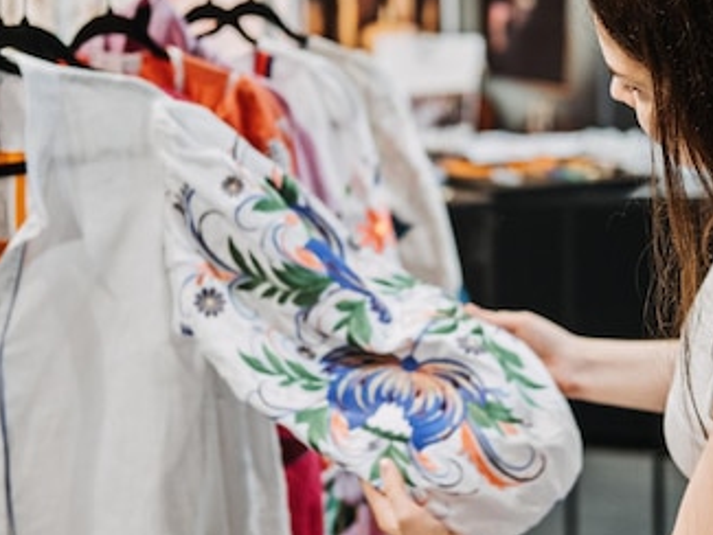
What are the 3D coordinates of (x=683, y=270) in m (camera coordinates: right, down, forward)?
(0.33, 0.00, 1.69)

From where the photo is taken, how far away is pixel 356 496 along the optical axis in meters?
2.39

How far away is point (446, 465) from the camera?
1.67 metres

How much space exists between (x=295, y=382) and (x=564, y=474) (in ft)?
0.95

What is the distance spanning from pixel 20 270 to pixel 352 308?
0.35 meters

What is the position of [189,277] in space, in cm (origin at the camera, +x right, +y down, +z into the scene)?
(-17, 1, 174)

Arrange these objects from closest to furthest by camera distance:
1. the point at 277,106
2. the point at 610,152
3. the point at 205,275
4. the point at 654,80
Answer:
the point at 654,80 < the point at 205,275 < the point at 277,106 < the point at 610,152

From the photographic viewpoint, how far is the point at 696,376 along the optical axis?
5.20 feet

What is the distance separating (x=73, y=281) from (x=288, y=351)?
9.5 inches

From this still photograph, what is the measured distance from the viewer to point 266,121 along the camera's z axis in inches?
84.8

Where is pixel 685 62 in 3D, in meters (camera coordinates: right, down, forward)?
(0.28, -0.18, 1.43)

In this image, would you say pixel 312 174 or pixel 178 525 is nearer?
pixel 178 525

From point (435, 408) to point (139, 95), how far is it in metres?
0.45

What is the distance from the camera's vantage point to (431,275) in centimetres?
271

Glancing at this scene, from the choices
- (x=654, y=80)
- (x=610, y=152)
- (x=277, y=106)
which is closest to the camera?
(x=654, y=80)

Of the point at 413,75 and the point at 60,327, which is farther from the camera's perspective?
the point at 413,75

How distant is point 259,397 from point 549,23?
3.19m

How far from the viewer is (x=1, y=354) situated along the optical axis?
1.78 metres

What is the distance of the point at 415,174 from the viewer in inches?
105

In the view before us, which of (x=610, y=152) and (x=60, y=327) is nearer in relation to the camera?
(x=60, y=327)

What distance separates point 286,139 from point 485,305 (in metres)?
2.56

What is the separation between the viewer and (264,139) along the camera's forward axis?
215cm

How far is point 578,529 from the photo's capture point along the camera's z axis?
14.3 feet
